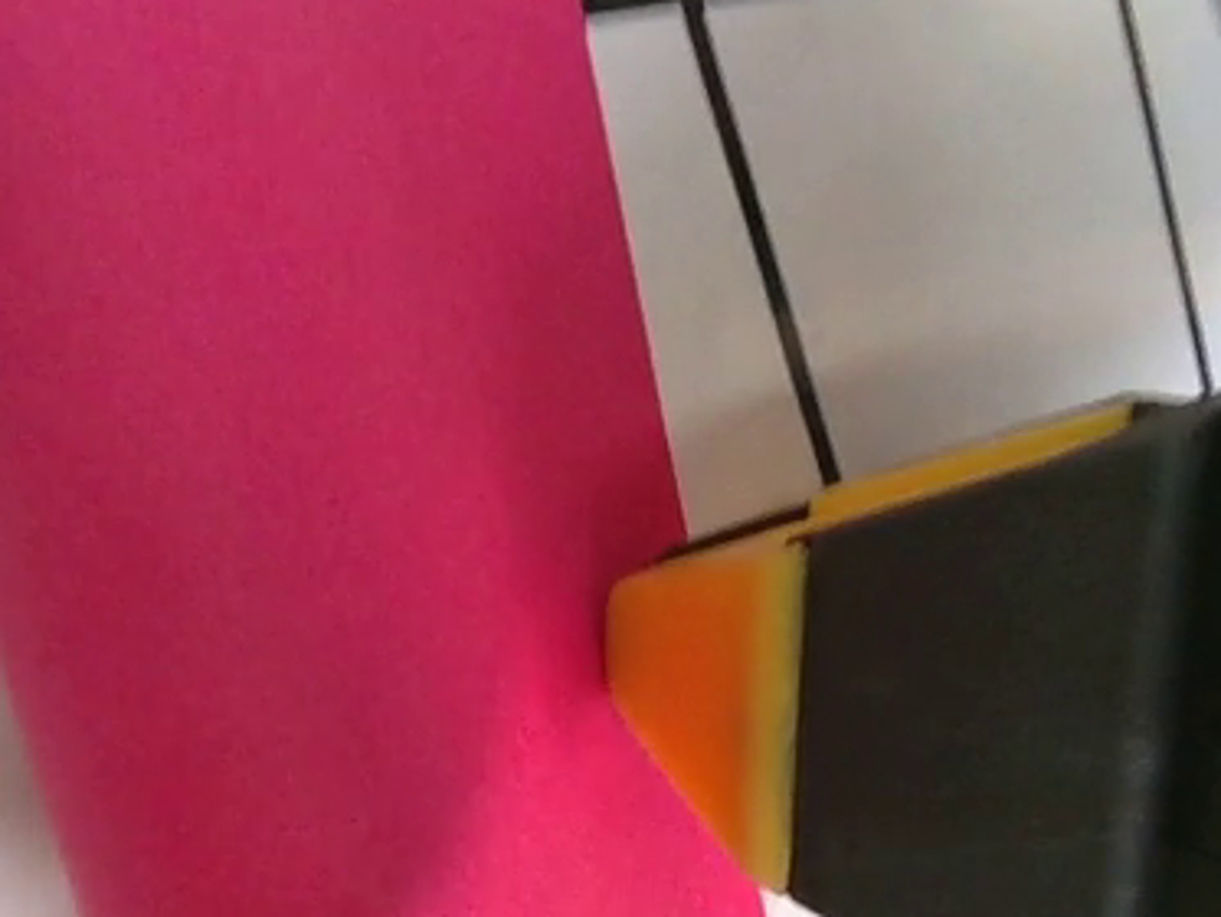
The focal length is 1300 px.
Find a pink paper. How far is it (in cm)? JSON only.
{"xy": [217, 135], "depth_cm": 12.6}
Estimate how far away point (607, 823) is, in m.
0.158
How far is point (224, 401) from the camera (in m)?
0.126
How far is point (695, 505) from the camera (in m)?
0.168
